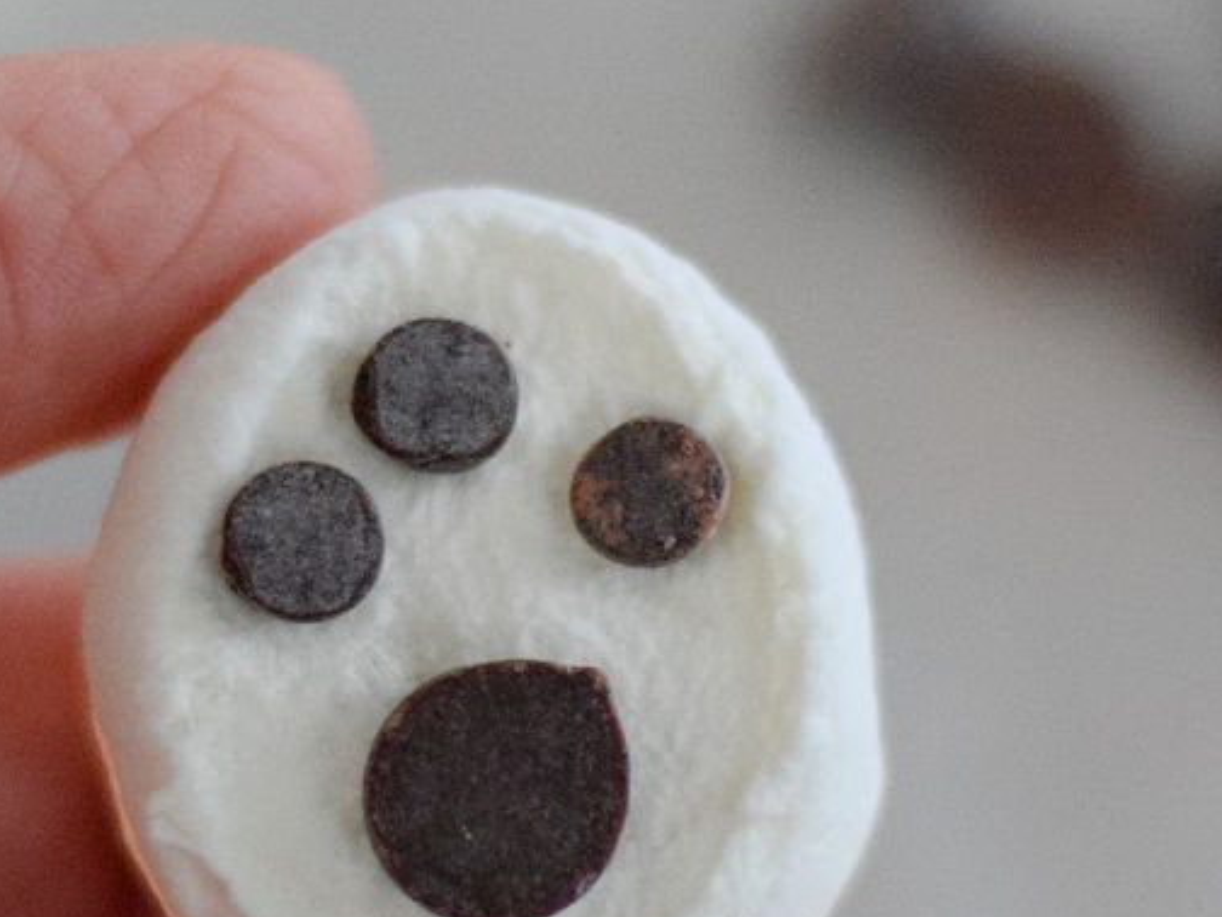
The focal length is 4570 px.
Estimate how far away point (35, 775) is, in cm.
19.7
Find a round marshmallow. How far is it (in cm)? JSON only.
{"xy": [481, 634], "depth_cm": 16.3}
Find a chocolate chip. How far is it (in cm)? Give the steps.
Position in the image: (498, 792)
Edge pixels: (418, 903), (587, 665)
Span in the image = sqrt((587 - 418)^2 + (903 - 665)^2) = 292 px
True span: about 1.0 cm
Distance = focal length * true span / span in the image = 4570 * 1.0 / 292 = 15.7 cm
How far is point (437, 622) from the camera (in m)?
0.163
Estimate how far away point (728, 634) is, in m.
0.165
